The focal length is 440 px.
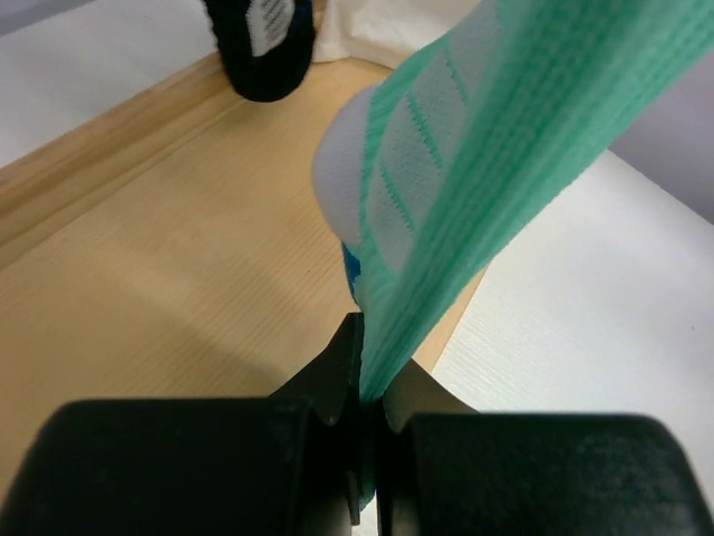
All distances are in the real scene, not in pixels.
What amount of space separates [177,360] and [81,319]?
56mm

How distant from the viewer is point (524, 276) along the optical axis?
0.363 metres

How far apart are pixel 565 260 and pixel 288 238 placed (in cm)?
24.8

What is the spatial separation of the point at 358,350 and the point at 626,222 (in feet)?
1.427

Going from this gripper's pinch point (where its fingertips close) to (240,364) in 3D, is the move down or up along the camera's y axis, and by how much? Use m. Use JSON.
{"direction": "down", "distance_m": 0.036}

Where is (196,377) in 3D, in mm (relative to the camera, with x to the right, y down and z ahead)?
(-92, 61, 241)

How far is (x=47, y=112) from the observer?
0.293 m

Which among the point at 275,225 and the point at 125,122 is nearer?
the point at 125,122

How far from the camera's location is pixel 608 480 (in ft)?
0.100

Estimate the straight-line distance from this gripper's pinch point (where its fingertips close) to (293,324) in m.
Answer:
0.133

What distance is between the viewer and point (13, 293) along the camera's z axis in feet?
0.757

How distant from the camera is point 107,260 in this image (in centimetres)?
25.5

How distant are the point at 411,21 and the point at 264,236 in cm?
24.3

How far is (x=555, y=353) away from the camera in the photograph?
1.098ft

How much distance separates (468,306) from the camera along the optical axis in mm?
329

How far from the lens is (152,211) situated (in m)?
0.278

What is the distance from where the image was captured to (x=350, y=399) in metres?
0.080

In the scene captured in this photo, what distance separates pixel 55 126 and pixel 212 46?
149 millimetres

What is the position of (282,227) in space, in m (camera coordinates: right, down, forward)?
(-0.056, -0.029, 0.304)

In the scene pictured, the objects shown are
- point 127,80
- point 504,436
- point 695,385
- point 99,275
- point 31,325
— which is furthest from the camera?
point 695,385

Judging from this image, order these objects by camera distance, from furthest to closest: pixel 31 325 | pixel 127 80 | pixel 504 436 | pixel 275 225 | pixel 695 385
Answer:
pixel 695 385
pixel 127 80
pixel 275 225
pixel 31 325
pixel 504 436

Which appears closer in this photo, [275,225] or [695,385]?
[275,225]

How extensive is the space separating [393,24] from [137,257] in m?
0.293

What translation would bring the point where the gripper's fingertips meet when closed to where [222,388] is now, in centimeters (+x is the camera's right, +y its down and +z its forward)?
(-7.9, 4.8, 9.4)

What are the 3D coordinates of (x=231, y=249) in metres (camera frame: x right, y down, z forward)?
(-0.086, -0.012, 0.284)

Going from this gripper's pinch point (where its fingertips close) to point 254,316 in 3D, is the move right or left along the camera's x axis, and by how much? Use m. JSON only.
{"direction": "left", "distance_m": 0.067}

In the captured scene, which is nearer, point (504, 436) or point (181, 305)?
point (504, 436)
